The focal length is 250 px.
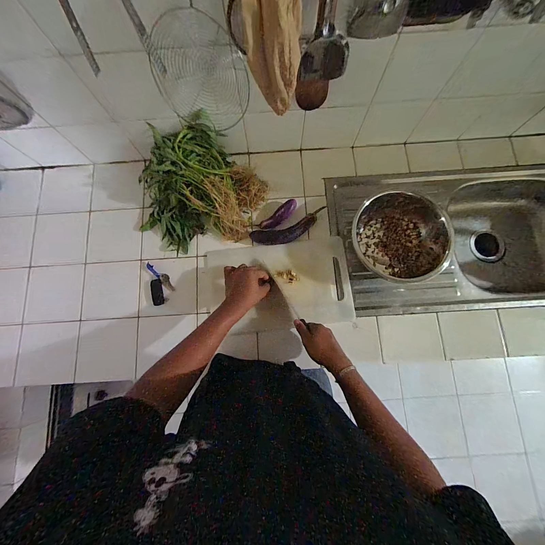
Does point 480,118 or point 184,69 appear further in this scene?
point 480,118

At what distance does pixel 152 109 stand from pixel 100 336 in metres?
0.580

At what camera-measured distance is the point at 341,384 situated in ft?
1.624

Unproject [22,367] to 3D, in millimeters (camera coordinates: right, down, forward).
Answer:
(-634, 240, 639)

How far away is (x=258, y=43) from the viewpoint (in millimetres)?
358

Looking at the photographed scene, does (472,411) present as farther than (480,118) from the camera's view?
Yes

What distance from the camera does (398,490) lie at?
0.365 metres

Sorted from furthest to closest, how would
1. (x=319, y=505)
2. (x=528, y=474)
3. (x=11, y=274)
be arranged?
1. (x=528, y=474)
2. (x=11, y=274)
3. (x=319, y=505)

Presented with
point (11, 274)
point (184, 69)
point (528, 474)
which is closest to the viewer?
point (184, 69)

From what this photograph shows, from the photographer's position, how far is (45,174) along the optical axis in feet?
2.438

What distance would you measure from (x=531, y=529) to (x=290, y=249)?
1.970m

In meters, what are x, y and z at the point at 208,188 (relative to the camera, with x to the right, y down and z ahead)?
(-0.161, -0.210, 0.630)

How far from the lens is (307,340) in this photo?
0.554 metres

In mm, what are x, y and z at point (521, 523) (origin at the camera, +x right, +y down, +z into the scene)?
(1293, 1302, 1308)

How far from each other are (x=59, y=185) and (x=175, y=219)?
1.249ft

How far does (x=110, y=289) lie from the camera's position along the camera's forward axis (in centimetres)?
70.2

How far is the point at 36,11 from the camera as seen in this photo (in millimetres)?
401

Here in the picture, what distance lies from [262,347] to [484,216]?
80.4cm

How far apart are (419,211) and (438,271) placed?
0.179 metres

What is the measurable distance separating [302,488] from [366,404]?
0.571 ft

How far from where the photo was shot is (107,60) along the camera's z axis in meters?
0.501

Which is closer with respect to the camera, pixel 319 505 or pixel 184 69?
pixel 319 505

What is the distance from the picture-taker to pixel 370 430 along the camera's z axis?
441mm
